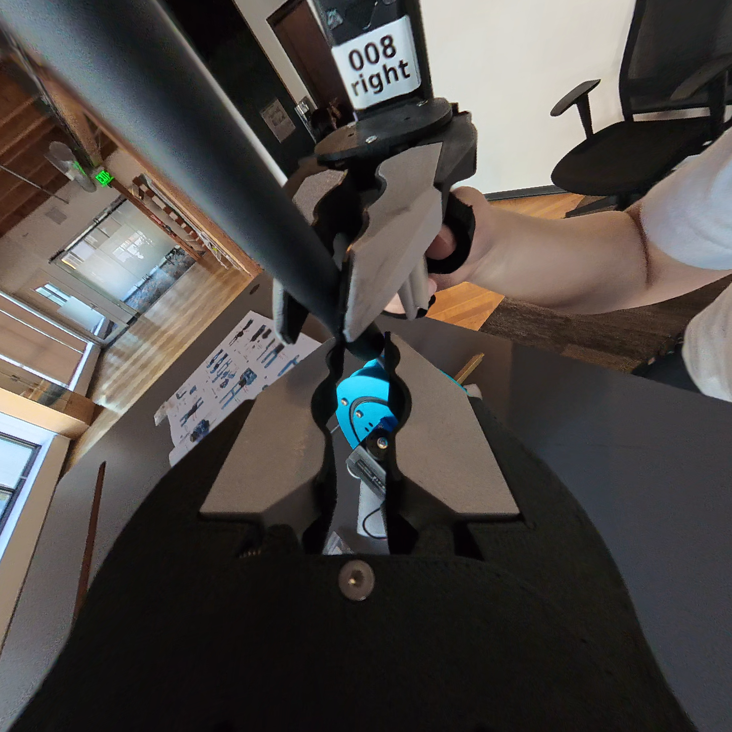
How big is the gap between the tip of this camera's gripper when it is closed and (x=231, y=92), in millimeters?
5523

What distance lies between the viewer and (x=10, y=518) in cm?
365.6

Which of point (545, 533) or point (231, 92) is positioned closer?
point (545, 533)

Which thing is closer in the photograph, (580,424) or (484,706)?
(484,706)

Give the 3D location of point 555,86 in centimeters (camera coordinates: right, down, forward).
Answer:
(108.2, -159.4, 175.2)

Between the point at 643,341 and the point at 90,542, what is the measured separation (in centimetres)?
189.0

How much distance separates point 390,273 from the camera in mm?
98

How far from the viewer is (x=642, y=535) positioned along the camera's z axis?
17.2 centimetres

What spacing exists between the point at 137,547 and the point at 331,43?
0.21 m

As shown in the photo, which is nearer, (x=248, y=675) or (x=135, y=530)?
(x=248, y=675)

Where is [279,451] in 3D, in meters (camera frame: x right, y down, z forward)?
(-0.022, 0.022, 0.078)

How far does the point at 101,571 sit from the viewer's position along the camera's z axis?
0.181 feet

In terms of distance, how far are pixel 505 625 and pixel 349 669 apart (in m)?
0.02

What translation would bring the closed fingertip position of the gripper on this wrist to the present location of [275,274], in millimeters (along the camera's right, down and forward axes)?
(-23, -10, -72)

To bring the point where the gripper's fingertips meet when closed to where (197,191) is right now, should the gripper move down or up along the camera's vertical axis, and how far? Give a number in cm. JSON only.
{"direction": "up", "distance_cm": 1.7}

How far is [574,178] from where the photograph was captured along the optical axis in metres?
1.51

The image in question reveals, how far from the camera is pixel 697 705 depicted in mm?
134

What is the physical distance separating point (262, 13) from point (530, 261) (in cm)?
586.7

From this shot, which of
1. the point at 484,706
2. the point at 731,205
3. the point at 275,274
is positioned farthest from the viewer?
the point at 731,205

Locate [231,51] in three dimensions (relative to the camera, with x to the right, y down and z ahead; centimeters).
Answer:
(-168.6, -396.0, 386.4)

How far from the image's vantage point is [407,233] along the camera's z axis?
4.02 inches

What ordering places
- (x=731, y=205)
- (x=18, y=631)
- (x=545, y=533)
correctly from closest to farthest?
1. (x=545, y=533)
2. (x=731, y=205)
3. (x=18, y=631)

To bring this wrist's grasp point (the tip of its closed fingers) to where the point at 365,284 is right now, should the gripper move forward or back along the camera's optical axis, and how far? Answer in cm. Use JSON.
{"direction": "back", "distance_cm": 5.9}

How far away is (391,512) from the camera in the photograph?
235mm

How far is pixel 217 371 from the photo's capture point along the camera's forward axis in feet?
2.07

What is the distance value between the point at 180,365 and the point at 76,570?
1.503 feet

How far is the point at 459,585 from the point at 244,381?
524mm
